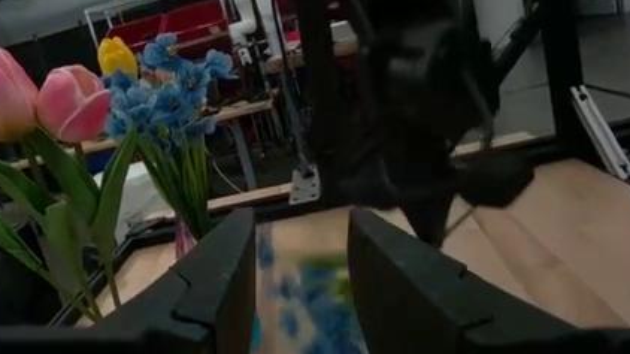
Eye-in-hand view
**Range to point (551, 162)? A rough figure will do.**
approximately 79 centimeters

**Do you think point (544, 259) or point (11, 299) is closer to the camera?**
point (544, 259)

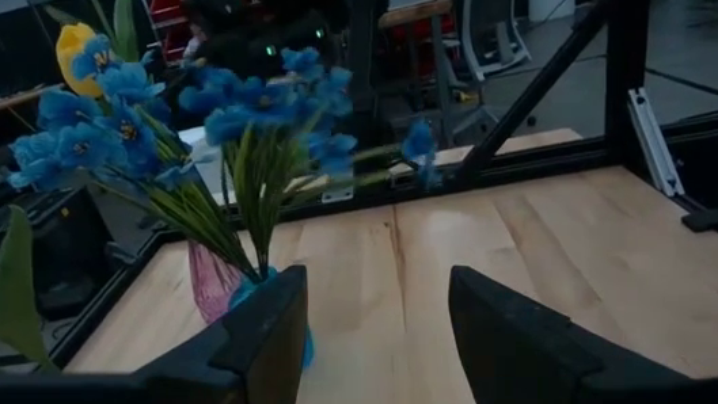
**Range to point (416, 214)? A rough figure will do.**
approximately 65 centimeters

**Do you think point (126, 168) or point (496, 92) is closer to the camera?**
point (126, 168)

